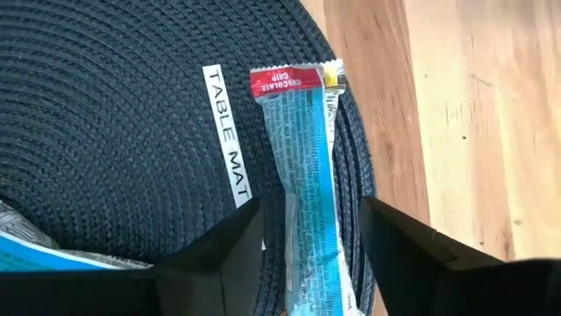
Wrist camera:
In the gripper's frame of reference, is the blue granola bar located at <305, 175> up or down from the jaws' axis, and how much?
Up 0.008 meters.

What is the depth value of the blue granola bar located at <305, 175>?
0.118 meters.

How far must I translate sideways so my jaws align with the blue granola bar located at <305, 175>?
Left 0.002 meters.

